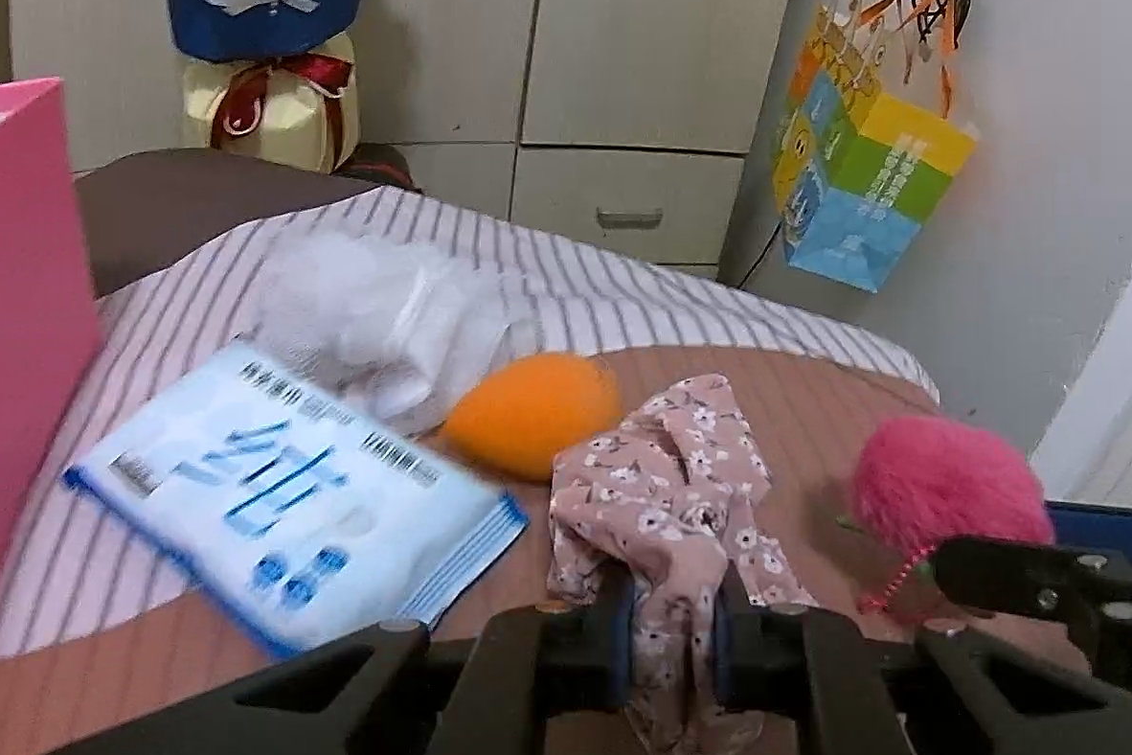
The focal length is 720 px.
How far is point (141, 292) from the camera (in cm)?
24.5
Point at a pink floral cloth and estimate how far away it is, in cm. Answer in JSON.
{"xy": [665, 494], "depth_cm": 14.7}
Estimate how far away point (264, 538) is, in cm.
15.6
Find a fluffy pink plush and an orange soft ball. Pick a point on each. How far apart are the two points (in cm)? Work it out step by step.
Fluffy pink plush: at (931, 477), depth ≈ 18.2 cm
Orange soft ball: at (542, 403), depth ≈ 20.2 cm
Offset in the image plane ≈ 10.8 cm
Depth offset = 20.2 − 18.2 = 2.0 cm
Distance = √(offset in the image plane² + depth offset²) = √(10.8² + 2.0²) = 11.0 cm
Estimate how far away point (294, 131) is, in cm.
57.3
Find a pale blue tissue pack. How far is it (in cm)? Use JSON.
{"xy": [319, 525], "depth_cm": 16.5}
